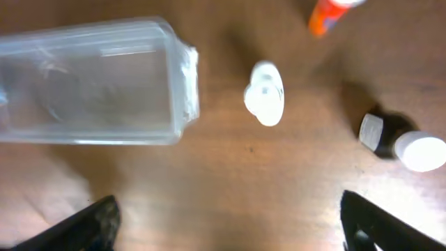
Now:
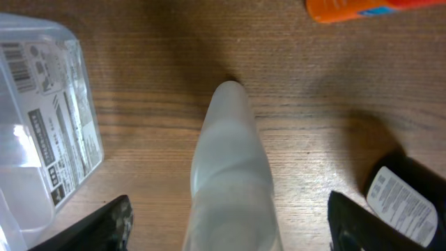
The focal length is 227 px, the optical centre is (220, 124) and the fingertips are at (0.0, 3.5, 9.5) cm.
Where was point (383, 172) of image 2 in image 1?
[364, 116]
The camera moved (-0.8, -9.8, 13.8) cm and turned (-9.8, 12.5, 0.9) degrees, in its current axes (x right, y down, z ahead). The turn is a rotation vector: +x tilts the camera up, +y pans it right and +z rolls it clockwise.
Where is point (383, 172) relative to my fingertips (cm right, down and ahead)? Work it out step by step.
Match in image 1: (364, 116)
Lens distortion: small
With the camera's turn undone = (364, 116) rotated by (9.8, -12.5, -0.9) degrees = (304, 78)
Disparity in y = 78 - 172 = -94 px
Pixels from centre = 78 - 124 = -46 px
Depth = (focal length · move down - pixels from centre · move ahead) / disparity = (227 · (-9.8) - (-46) · 13.8) / (-94) = (-2224.6 - (-634.8)) / (-94) = -1589.8 / (-94) = 16.9 cm
Right of the camera = (x - centre x) · depth / focal length = (383 - 220) · 16.9 / 227 = 12.1 cm
Down from the camera = (y - centre y) · depth / focal length = (172 - 124) · 16.9 / 227 = 3.6 cm
From the fingertips = (right, down, depth) - fingertips = (12.1, 3.6, 16.9) - (0.0, 3.5, 9.5) = (12.1, 0.1, 7.4) cm
Between the fingers? no
